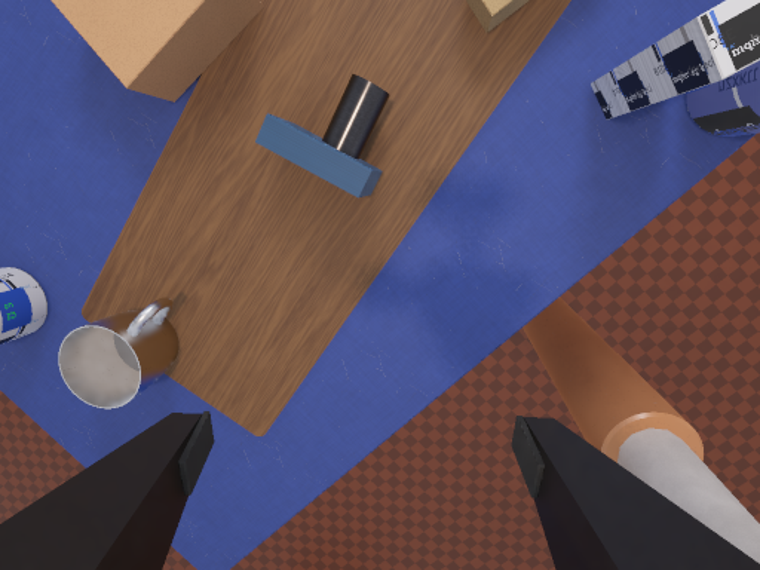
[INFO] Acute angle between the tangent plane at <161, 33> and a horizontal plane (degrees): 1°
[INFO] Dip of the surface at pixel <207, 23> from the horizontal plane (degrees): 90°
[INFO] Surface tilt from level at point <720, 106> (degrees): 90°
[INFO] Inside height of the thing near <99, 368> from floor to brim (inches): 2.6 inches
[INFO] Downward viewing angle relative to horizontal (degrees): 75°
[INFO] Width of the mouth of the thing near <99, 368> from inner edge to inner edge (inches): 3.1 inches
